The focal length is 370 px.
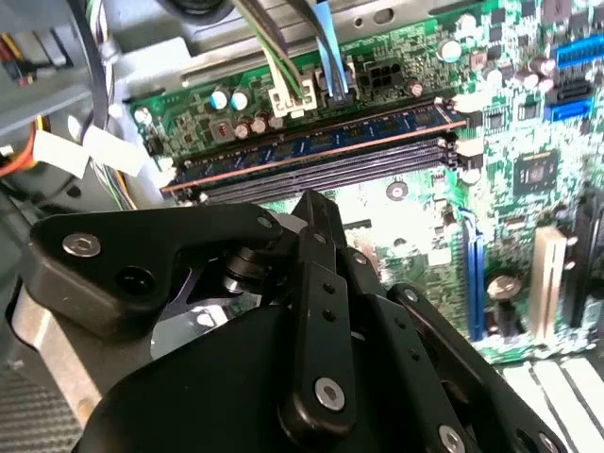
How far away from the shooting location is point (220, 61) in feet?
0.592

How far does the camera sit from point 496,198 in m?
0.205

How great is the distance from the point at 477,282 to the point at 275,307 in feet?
0.595

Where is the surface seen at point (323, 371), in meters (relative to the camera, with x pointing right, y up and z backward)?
(0.004, -0.026, -0.066)

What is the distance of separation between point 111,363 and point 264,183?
145 mm

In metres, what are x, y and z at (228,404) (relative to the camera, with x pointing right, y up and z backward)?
(-0.012, -0.029, -0.060)

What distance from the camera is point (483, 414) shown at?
8.4 centimetres

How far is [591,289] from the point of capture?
23.4 cm

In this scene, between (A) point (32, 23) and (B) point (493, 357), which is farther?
(B) point (493, 357)

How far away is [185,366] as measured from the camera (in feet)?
0.206

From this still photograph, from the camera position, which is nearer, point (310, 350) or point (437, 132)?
point (310, 350)

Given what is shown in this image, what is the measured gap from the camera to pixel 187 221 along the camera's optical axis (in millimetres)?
93

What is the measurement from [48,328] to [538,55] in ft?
0.673

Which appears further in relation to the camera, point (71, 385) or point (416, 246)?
point (416, 246)

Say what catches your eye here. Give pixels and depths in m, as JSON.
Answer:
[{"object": "ram", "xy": [311, 141], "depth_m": 0.170}]

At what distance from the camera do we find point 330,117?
18.4 centimetres

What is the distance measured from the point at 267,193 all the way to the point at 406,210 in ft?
0.258

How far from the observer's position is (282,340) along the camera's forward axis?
0.079 metres
